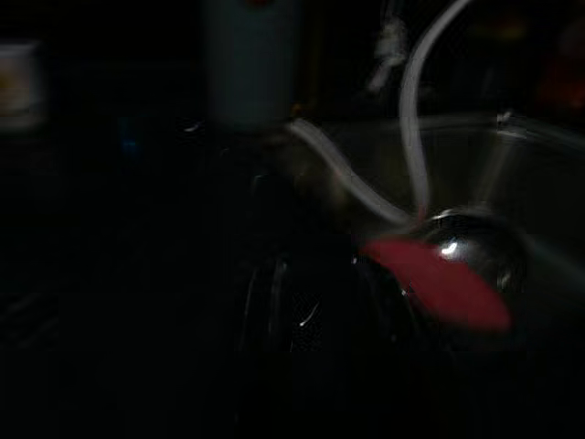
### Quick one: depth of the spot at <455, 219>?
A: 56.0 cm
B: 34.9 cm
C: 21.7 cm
A

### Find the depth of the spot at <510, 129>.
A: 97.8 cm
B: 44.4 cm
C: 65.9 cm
C

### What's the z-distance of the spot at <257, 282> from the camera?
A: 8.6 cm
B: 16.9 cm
A

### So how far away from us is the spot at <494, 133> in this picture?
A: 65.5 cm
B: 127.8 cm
A

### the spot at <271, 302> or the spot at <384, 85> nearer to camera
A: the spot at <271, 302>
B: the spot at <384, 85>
A

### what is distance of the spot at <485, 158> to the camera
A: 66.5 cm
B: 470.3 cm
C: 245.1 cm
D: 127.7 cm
A

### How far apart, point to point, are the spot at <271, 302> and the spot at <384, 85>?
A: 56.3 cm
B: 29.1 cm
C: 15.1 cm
A

